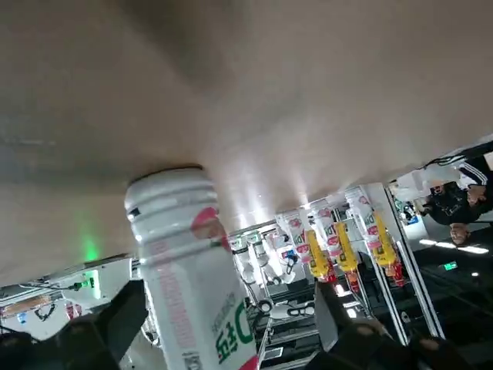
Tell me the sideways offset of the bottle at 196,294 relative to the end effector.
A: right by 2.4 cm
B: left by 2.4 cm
B
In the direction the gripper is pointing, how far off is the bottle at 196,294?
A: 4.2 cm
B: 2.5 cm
B
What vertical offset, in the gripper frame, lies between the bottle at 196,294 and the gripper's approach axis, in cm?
down by 1.7 cm
